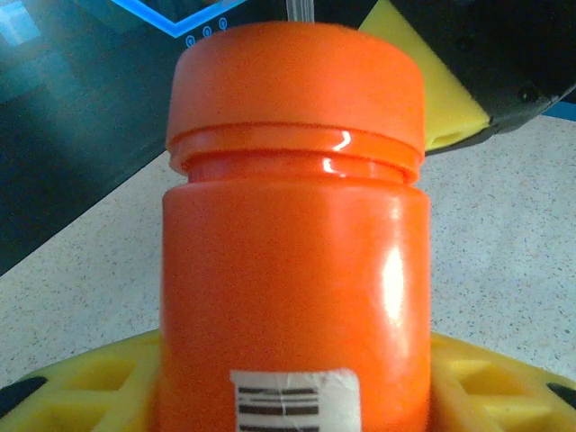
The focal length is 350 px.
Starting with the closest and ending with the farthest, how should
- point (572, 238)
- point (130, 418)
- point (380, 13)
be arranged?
point (130, 418) → point (380, 13) → point (572, 238)

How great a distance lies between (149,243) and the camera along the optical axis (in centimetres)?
43.1

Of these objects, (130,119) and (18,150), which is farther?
(130,119)

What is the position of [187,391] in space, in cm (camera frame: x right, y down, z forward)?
(-1.5, 2.7, 5.4)

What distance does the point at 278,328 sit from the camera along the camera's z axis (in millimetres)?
49

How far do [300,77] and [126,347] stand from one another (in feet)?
0.202

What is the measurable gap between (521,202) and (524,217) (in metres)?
0.025

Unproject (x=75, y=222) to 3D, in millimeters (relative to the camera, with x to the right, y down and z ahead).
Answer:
(-288, 10, 471)

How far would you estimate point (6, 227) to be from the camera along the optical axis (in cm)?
41.1

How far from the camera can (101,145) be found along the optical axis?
472 mm

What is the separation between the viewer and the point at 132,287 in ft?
1.278

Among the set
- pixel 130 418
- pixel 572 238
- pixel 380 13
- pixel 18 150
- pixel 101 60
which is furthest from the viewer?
pixel 101 60

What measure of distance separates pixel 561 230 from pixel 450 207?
0.370 ft

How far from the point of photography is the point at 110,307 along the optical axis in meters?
0.375

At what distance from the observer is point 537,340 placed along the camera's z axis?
0.301 m

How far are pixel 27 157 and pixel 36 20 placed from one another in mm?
148

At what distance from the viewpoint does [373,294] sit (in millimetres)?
51

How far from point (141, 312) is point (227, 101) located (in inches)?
14.40

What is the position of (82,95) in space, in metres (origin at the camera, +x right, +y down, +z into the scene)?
(-0.255, -0.149, 0.431)

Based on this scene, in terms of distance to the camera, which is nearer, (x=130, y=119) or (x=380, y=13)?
(x=380, y=13)

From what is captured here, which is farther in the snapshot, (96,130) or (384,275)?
(96,130)

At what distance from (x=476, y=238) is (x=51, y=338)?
0.462 m

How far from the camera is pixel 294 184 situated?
0.161 ft
